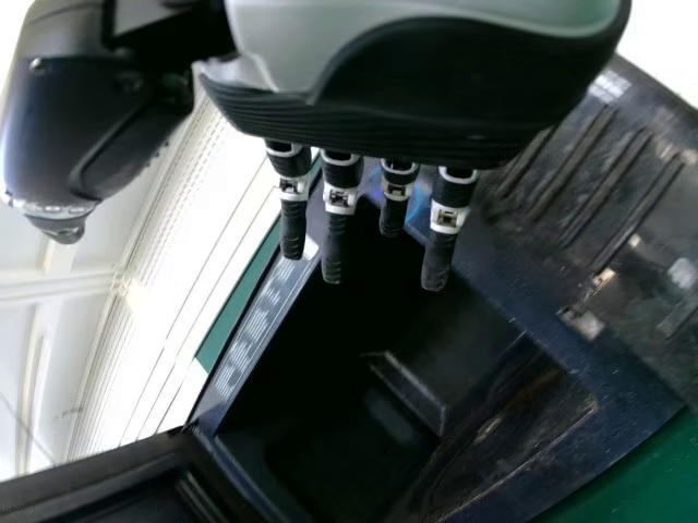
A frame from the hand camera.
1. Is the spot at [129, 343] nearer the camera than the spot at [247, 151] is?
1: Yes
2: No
2
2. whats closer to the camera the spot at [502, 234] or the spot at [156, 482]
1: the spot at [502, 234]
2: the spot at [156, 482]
1
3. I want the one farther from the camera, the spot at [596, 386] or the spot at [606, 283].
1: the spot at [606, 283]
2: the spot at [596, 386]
2
